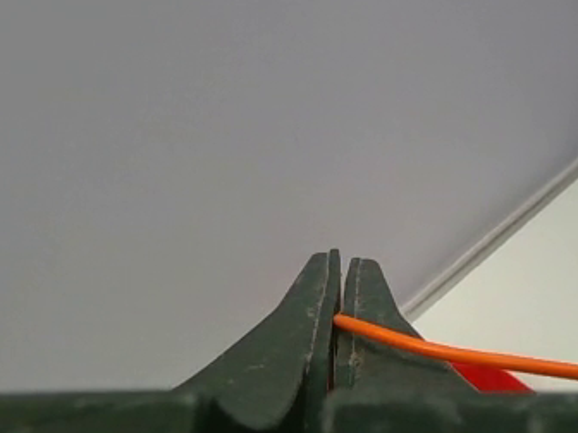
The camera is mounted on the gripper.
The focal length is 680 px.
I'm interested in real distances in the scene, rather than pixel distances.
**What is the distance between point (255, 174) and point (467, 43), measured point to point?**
roughly 36.0 centimetres

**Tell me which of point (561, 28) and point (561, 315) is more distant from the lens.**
I think point (561, 28).

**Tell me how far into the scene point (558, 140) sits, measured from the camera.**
Somewhere near 108.2 centimetres.

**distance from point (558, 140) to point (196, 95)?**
Best guess: 64.3 centimetres.

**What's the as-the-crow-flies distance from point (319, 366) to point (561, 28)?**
Just about 105.9 centimetres.

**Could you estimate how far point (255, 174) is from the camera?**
82.2 centimetres, roughly.

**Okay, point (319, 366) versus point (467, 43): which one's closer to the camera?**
Point (319, 366) is closer.

